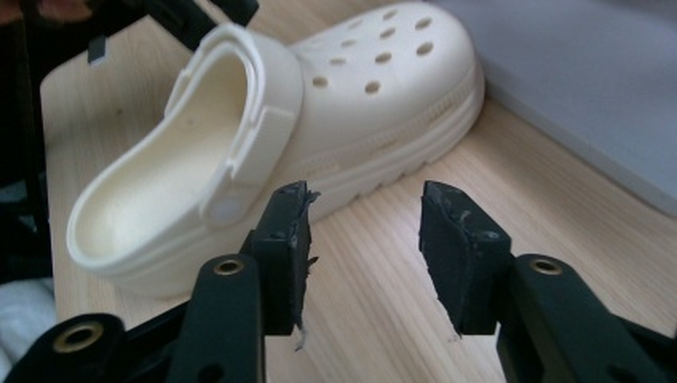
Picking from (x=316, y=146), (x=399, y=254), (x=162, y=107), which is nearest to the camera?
(x=316, y=146)

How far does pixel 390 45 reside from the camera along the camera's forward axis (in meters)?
0.185

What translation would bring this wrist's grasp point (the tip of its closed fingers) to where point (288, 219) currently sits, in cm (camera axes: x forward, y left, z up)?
(-3.1, 2.0, 0.0)

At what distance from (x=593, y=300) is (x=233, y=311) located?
62mm

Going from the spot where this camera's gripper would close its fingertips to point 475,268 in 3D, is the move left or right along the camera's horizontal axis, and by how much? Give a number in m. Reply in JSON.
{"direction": "right", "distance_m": 0.020}

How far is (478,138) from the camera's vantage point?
0.720 ft

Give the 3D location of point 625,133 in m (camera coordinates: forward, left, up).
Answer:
(0.187, -0.156, 0.031)

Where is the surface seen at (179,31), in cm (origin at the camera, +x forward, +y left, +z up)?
(19.4, 8.9, 9.0)

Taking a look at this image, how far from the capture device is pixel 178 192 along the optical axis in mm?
211

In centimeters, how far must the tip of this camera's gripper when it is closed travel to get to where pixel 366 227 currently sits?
9.6

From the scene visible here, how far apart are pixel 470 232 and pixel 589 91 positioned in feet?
0.631

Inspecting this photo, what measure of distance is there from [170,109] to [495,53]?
0.219m

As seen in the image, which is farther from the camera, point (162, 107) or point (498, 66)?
point (162, 107)

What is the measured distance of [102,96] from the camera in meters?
0.350

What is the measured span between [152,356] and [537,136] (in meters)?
0.224

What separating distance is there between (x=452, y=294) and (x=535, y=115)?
0.572 feet

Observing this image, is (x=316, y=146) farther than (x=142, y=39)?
No

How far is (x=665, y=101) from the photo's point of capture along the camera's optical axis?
0.191 meters

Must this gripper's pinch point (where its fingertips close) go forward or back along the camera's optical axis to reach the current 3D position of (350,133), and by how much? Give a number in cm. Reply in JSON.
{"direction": "forward", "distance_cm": 6.2}

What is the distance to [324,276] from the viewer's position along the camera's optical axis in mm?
198

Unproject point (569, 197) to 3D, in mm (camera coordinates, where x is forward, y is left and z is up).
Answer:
(187, -126, -3)

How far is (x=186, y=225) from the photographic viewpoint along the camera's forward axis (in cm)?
17.2

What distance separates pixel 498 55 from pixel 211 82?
7.51 inches

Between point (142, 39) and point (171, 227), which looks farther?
point (142, 39)

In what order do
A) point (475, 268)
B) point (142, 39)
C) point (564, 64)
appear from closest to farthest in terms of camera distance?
1. point (475, 268)
2. point (564, 64)
3. point (142, 39)

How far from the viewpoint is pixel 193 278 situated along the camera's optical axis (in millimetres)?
201

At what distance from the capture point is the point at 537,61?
0.228m
